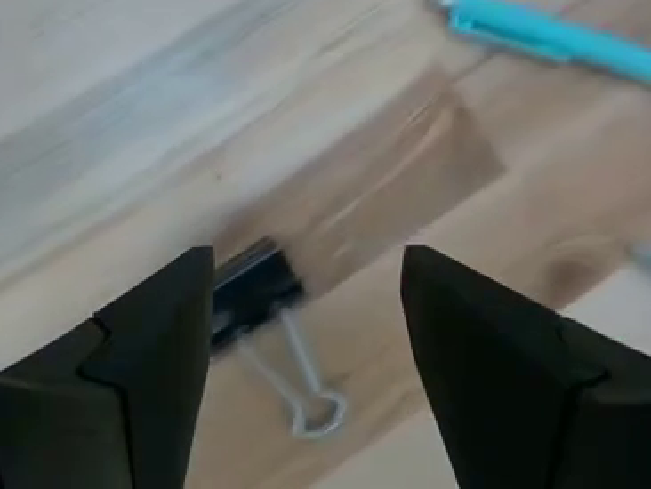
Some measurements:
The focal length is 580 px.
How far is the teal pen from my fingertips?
The distance separating the teal pen from the fingertips is 109 millimeters.
